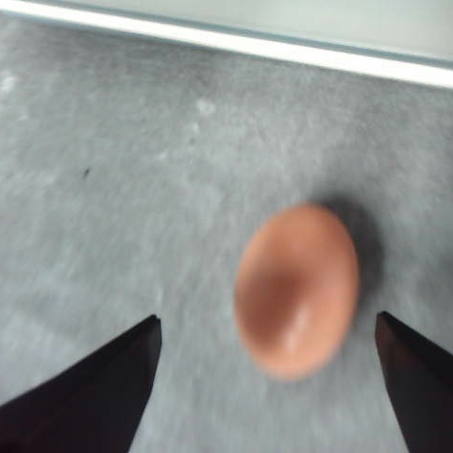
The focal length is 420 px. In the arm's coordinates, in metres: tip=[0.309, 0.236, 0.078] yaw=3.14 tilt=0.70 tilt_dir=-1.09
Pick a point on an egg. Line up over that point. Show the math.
Egg: at (296, 282)
Where the gripper would land: (288, 327)
Offset right in the picture ≈ 0.003 m
Offset up in the picture ≈ 0.014 m
Picture right, in the arm's axes = (cos(yaw), sin(yaw)) = (cos(3.14), sin(3.14)) = (-1.000, 0.002)
Picture up, in the arm's axes = (-sin(yaw), cos(yaw)) = (-0.002, -1.000)
Move = offset right × picture right + offset up × picture up = 0.003 × (-1.000, 0.002) + 0.014 × (-0.002, -1.000) = (-0.003, -0.014) m
Goal = tip + move = (0.309, 0.236) + (-0.003, -0.014) = (0.306, 0.222) m
Distance to move = √((-0.003)² + (-0.014)²) = 0.014 m
Already lined up (within 0.02 m)? 0.014 < 0.02, so yes
